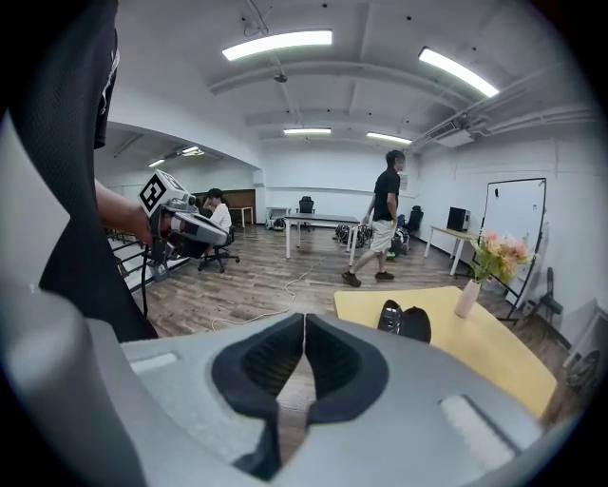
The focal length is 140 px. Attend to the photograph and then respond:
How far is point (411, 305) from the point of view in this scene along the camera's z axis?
1.343 feet

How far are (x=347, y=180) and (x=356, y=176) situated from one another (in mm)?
364

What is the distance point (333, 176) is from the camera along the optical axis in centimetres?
465.2

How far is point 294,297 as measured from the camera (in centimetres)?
157.9

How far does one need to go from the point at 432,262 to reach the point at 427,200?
2.650m

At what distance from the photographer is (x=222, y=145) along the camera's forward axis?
2.684m

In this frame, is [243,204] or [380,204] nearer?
[380,204]

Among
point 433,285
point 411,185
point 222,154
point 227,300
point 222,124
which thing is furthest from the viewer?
point 411,185

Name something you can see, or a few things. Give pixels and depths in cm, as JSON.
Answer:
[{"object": "case", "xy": [404, 323], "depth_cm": 31.8}]

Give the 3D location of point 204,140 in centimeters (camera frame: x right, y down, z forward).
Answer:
(-201.4, -207.0, 215.3)

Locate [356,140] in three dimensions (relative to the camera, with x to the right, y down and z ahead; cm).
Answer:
(169.6, -338.2, 395.5)

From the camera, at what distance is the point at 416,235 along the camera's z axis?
451.3cm

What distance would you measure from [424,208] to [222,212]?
583.7 cm

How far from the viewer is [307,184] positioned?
4.846 m

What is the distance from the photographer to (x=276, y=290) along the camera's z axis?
5.492 feet

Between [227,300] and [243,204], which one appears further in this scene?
[243,204]

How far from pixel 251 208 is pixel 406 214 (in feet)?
19.533

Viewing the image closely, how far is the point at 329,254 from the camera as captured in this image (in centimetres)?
288.6
